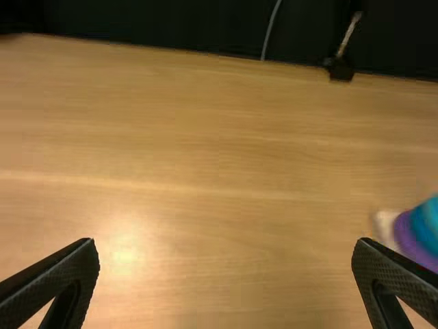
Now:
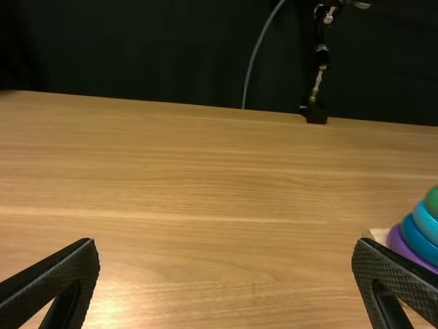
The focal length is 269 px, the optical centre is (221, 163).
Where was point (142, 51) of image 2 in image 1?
out of view
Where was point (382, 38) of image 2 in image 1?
out of view
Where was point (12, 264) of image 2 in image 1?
[39, 232]
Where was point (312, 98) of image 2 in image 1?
[339, 53]
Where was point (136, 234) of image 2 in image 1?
[149, 206]
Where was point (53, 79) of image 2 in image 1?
[57, 19]
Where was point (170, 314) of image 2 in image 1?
[181, 286]
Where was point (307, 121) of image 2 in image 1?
[330, 78]
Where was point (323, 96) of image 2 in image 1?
[350, 47]
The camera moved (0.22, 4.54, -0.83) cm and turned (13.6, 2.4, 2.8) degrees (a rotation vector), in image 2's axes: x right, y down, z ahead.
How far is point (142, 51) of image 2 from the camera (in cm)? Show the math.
Same point in image 1: out of view, so can't triangulate
Estimated depth ≈ 60.0 cm
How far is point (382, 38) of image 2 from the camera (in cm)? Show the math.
Same point in image 1: out of view, so can't triangulate
Estimated depth ≈ 64.2 cm
